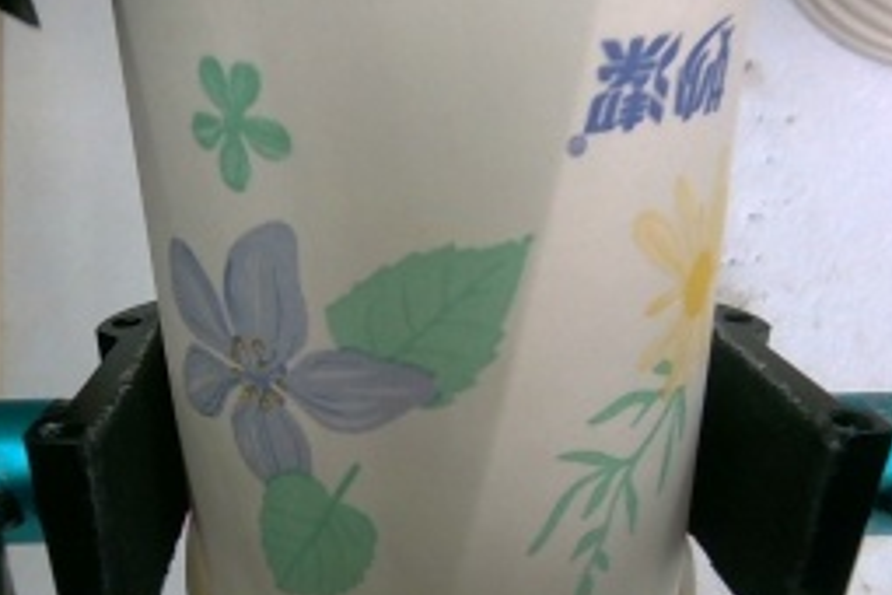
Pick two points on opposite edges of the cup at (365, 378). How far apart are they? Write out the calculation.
Real size: about 5.6 cm
Endpoints: (173, 378), (701, 378)
Size in the image = 701 - 173 = 528 px
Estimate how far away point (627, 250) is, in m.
0.07
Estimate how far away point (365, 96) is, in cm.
5.9
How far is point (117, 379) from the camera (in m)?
0.09
